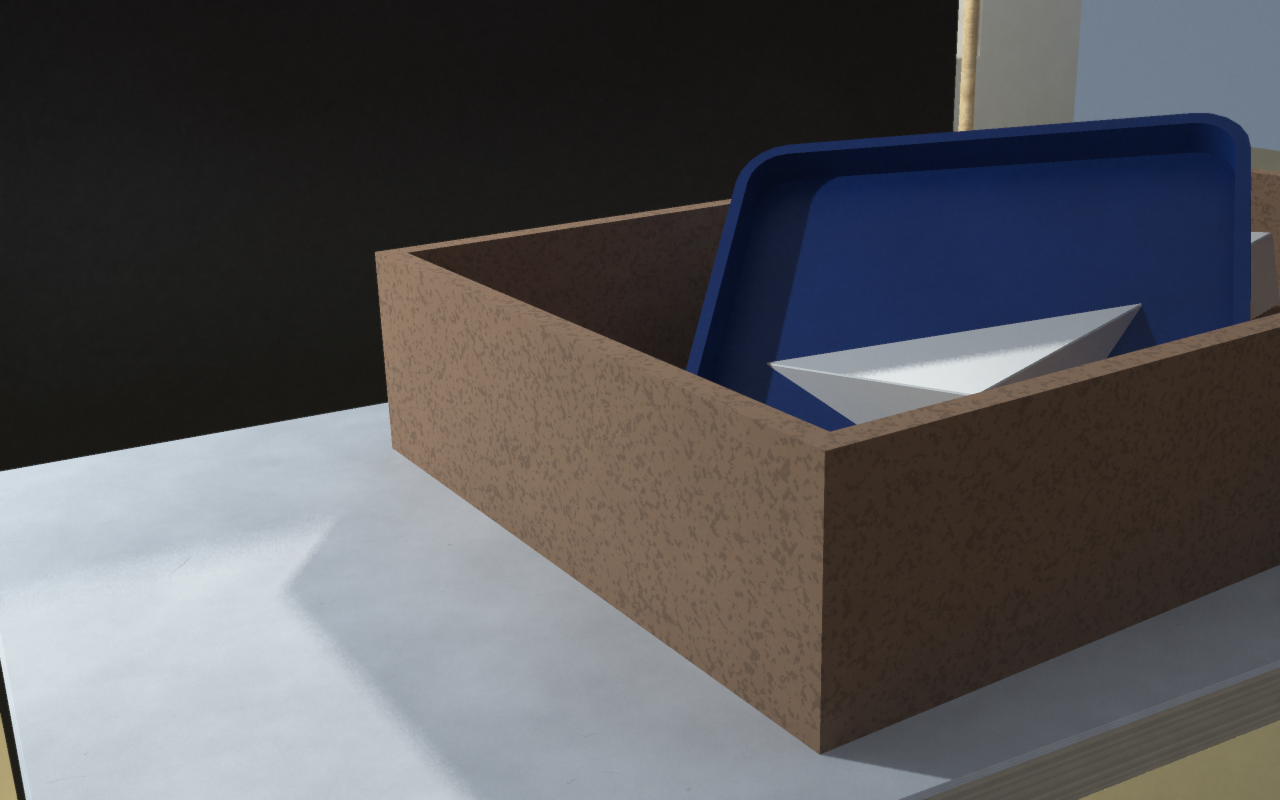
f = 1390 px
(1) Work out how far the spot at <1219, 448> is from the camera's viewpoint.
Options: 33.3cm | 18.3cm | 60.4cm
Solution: 60.4cm
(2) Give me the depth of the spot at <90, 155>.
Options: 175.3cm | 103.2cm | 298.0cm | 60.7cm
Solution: 103.2cm
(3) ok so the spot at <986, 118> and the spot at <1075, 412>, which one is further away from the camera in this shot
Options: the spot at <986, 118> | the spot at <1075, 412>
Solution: the spot at <986, 118>
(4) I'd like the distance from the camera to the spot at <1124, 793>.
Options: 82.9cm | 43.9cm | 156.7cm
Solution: 156.7cm
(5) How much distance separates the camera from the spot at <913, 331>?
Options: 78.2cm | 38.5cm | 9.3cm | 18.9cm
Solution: 78.2cm
